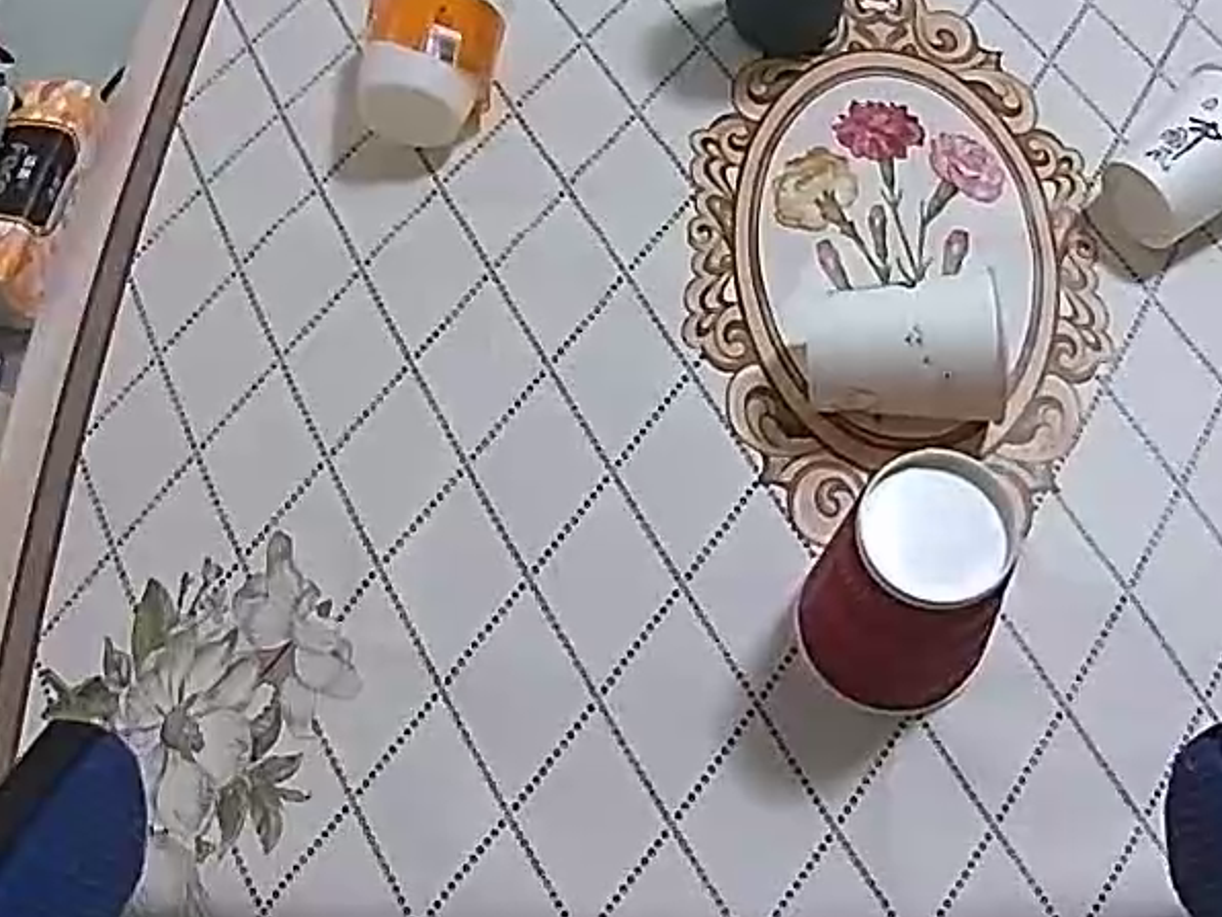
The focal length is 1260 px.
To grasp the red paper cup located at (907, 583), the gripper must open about 0.068 metres.
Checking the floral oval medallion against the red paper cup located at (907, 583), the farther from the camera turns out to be the floral oval medallion.
